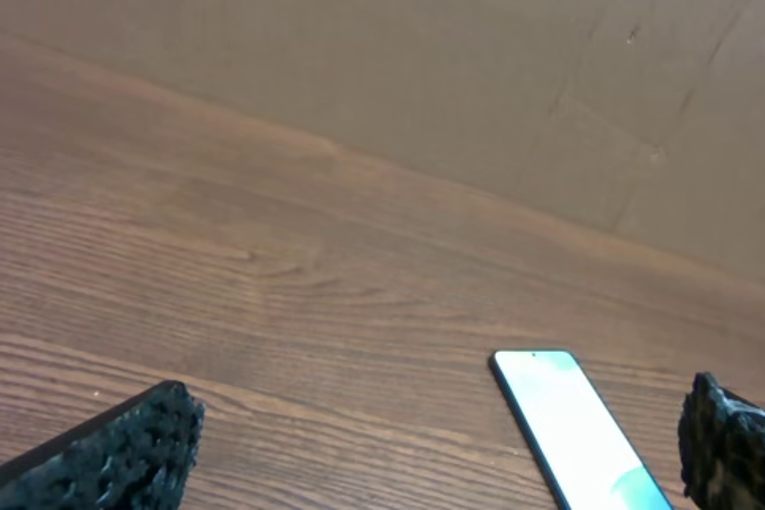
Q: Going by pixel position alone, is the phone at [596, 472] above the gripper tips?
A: no
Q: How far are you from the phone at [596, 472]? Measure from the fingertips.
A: approximately 26.8 centimeters
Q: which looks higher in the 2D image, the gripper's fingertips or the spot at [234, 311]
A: the spot at [234, 311]
